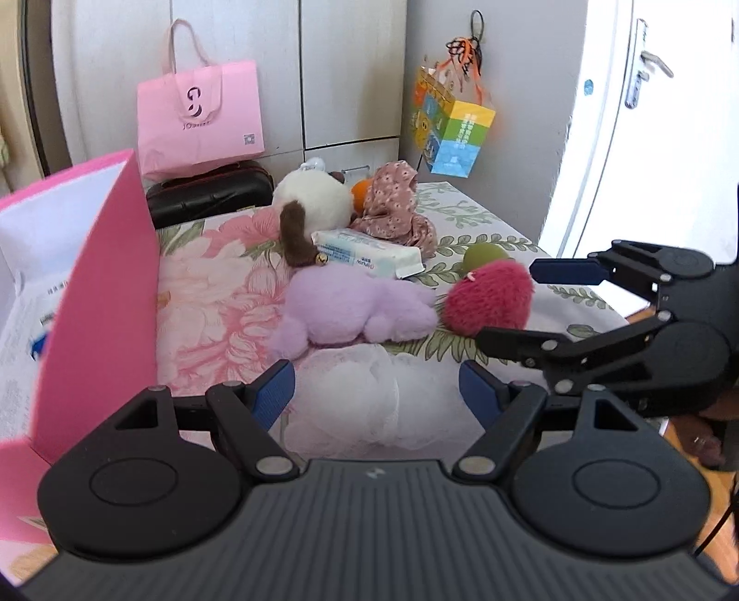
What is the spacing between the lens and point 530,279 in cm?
21.2

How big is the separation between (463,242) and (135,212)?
0.30m

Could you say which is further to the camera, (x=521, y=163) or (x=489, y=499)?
(x=521, y=163)

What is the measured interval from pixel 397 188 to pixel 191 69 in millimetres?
810

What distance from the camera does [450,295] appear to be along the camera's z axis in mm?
234

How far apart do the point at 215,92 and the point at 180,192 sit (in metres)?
0.26

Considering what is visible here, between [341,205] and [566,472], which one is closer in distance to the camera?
[566,472]

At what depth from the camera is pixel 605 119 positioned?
526mm

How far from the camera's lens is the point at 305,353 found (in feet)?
0.69

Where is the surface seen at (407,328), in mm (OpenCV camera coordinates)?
(22, 27, 214)

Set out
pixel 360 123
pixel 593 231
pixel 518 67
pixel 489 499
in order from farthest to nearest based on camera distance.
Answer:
pixel 360 123, pixel 593 231, pixel 518 67, pixel 489 499

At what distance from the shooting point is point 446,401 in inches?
7.57

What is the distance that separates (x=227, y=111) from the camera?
0.70 m

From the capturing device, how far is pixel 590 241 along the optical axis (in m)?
0.74

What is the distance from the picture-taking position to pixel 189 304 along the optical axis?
0.821ft

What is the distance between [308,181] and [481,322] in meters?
0.18

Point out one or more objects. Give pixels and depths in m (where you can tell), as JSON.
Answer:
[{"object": "wipes pack", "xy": [370, 254], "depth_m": 0.253}, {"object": "pink paper bag", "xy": [202, 120], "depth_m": 0.683}, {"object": "floral bedsheet", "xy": [221, 295], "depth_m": 0.261}, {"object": "white mesh pouf", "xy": [360, 402]}, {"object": "purple plush", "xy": [356, 314], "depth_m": 0.211}, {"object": "floral cloth", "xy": [397, 208], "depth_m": 0.259}]

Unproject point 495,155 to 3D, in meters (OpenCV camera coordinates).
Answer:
(0.289, -0.306, 0.738)
